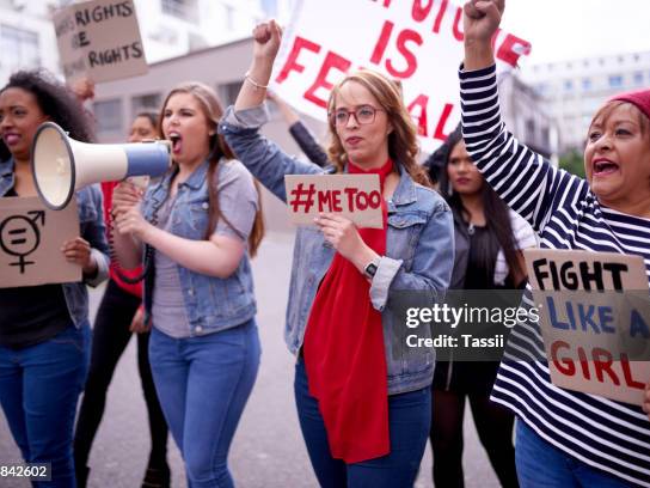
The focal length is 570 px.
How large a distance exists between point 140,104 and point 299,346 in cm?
2338

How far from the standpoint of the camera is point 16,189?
7.76 ft

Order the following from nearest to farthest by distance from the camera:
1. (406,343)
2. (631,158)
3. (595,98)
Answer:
(631,158) < (406,343) < (595,98)

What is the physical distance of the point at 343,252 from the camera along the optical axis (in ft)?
5.44

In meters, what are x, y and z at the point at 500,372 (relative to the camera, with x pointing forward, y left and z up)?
(1.68, -0.52, -0.38)

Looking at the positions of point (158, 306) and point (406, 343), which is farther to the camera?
point (158, 306)

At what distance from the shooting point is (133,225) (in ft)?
6.78

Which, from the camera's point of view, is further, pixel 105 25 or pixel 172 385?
pixel 105 25

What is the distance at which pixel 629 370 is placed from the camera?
4.21 feet

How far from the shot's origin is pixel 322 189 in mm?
1690

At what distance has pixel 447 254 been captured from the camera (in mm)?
1797

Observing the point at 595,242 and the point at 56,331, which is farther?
the point at 56,331

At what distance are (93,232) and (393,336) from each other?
1.49 metres

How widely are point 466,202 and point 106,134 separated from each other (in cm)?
2404

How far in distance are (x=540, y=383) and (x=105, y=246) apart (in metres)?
1.89

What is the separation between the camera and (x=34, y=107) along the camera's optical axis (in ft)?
7.78

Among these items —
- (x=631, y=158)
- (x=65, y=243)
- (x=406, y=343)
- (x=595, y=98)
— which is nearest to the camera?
(x=631, y=158)

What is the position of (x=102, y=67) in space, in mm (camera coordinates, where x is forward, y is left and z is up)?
(3104, 1214, 960)

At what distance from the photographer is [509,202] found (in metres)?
1.72

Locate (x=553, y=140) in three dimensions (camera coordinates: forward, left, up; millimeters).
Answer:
(24823, -9984, 4509)

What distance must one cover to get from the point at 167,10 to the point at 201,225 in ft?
89.7

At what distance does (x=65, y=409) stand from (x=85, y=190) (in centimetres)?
91

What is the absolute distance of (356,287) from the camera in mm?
1782
